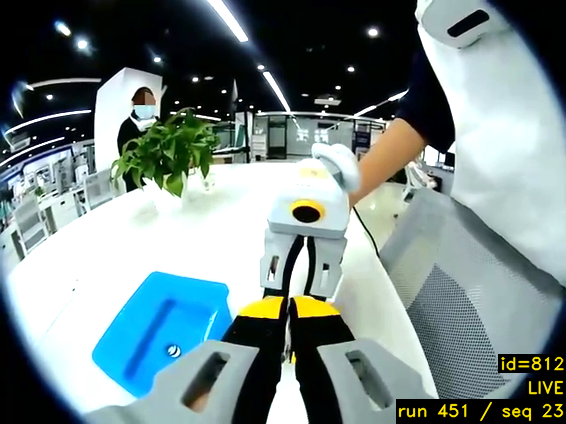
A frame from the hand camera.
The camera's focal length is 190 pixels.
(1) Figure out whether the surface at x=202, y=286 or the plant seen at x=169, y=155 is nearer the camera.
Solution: surface at x=202, y=286
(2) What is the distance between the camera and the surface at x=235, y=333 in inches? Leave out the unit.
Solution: 2.5
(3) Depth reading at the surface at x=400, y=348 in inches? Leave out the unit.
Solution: 5.8
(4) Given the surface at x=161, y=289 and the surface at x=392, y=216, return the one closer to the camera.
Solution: surface at x=161, y=289
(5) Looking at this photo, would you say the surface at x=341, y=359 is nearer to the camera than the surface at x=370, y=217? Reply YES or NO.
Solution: YES
